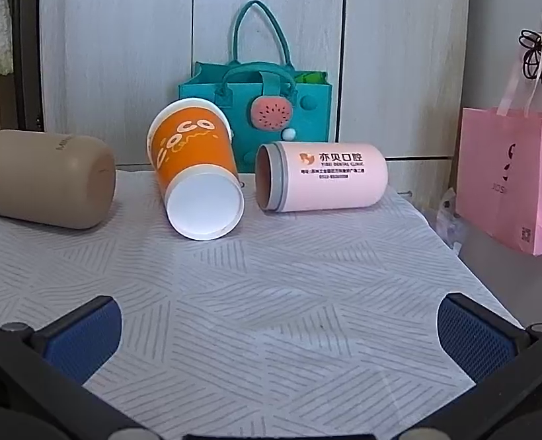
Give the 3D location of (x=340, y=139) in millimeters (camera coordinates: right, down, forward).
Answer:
(174, -201, 1208)

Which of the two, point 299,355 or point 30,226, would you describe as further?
point 30,226

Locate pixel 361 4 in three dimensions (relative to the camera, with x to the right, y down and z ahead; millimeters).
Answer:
(216, -512, 1083)

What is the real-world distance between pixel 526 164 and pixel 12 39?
111.9 cm

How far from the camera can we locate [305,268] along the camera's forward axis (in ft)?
1.159

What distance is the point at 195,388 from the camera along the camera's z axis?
0.234 metres

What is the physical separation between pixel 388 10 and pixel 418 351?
40.91 inches

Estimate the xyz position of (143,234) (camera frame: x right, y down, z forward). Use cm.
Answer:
(-10.2, 1.3, 38.6)

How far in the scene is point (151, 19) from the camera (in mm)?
1012

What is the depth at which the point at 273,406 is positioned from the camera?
0.225 metres

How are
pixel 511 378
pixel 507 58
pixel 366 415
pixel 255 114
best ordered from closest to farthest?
1. pixel 511 378
2. pixel 366 415
3. pixel 255 114
4. pixel 507 58

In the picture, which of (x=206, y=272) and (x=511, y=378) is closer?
(x=511, y=378)

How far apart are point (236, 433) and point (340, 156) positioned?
282 mm

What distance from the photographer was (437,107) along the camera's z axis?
1.229 meters

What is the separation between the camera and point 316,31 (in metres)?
1.091

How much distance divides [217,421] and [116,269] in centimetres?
15.6

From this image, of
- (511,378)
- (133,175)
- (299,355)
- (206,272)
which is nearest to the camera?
(511,378)

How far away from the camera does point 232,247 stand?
0.379 meters

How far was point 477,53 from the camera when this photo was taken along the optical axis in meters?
1.165

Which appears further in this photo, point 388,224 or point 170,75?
point 170,75

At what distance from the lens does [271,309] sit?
0.996ft

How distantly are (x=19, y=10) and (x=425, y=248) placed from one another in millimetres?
1033

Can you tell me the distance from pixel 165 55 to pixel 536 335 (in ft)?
3.552
